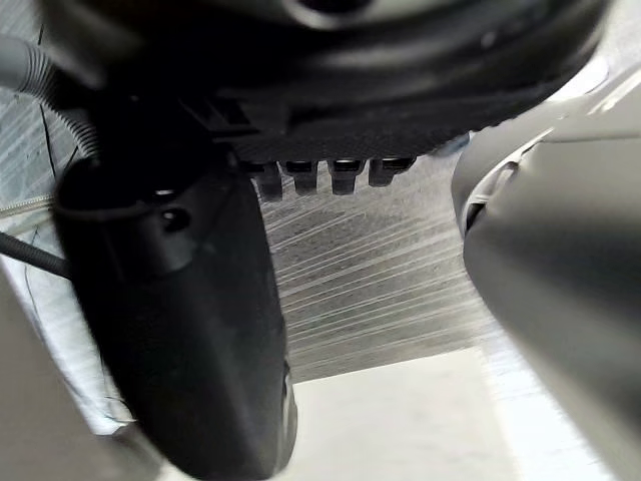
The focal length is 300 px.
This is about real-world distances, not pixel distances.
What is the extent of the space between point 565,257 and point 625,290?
1.6 cm

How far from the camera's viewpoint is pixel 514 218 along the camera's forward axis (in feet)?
0.366

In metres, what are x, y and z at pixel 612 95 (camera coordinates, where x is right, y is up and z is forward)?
(0.183, 0.097, 0.190)

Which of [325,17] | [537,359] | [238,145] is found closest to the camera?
[325,17]

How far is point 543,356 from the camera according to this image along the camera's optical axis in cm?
9.6

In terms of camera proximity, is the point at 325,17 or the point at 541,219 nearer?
the point at 325,17

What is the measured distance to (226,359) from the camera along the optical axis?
0.056 m

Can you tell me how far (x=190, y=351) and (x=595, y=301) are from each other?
10.2cm

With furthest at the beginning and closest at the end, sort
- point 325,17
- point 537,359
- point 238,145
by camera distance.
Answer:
point 537,359
point 238,145
point 325,17

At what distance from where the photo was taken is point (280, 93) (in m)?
0.047

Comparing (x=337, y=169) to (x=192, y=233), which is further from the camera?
(x=337, y=169)

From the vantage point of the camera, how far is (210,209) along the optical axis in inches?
1.99

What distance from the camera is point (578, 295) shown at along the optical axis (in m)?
0.087

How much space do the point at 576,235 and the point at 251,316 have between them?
0.321 feet

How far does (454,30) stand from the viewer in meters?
0.042

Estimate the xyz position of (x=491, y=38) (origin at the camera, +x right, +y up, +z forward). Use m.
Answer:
(0.023, 0.030, 0.043)

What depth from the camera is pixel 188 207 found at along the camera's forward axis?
0.047 metres

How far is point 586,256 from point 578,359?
30mm

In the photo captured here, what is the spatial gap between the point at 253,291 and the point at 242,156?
1.15 inches

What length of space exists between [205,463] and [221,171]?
0.059 metres

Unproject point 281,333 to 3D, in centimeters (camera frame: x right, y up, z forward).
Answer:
(-1.1, -2.1, 7.3)

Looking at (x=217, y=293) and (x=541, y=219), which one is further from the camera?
(x=541, y=219)

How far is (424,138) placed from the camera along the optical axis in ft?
0.214
